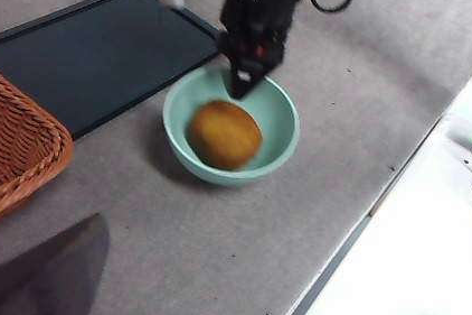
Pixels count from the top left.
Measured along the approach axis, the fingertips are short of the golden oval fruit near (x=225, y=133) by 324 mm.
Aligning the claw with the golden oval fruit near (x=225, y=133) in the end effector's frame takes 68 mm to the left and 120 mm down.
